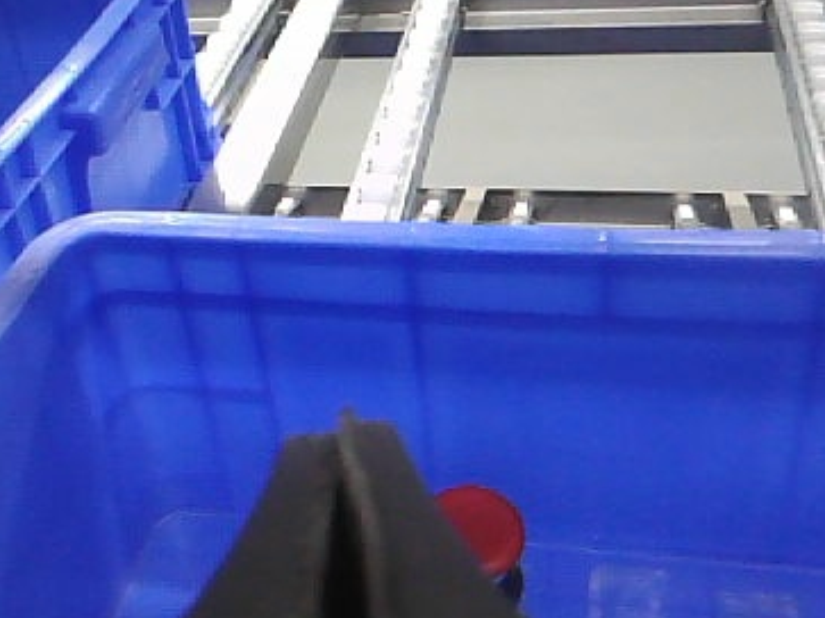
Gripper frame: the dark red button at pixel (485,516)'s up/down offset from the tool axis?
[1] down 17 centimetres [2] up 17 centimetres
Answer: 1
Looking at this photo, what's the depth of the dark red button at pixel (485,516)?
[1] 20 centimetres [2] 40 centimetres
Answer: 2
Looking at the image, is the dark red button at pixel (485,516) situated on the gripper's left or right?
[1] right [2] left
Answer: 1
